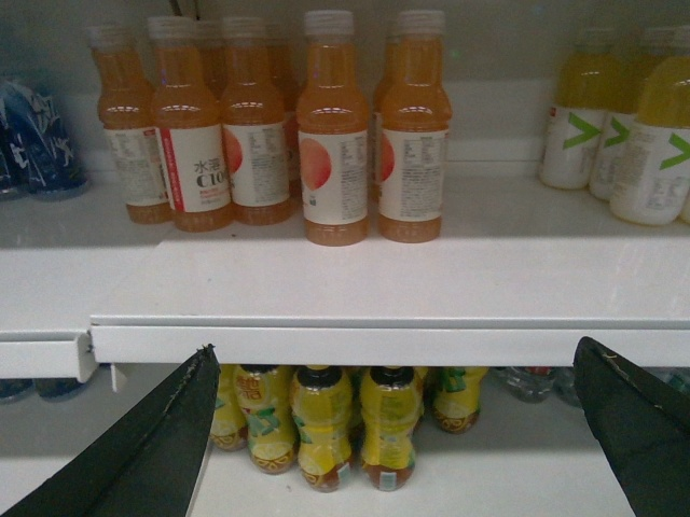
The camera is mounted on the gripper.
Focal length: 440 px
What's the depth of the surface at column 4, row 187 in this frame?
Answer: The z-distance from the camera to the surface at column 4, row 187 is 0.546 m.
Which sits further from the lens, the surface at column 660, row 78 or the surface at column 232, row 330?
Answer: Between the surface at column 232, row 330 and the surface at column 660, row 78, the object deeper in the scene is the surface at column 660, row 78.
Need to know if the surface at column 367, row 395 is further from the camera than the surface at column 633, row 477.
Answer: Yes.
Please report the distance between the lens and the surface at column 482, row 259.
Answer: The distance from the camera to the surface at column 482, row 259 is 0.388 m.
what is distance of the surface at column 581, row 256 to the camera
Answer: The surface at column 581, row 256 is at a depth of 0.390 m.
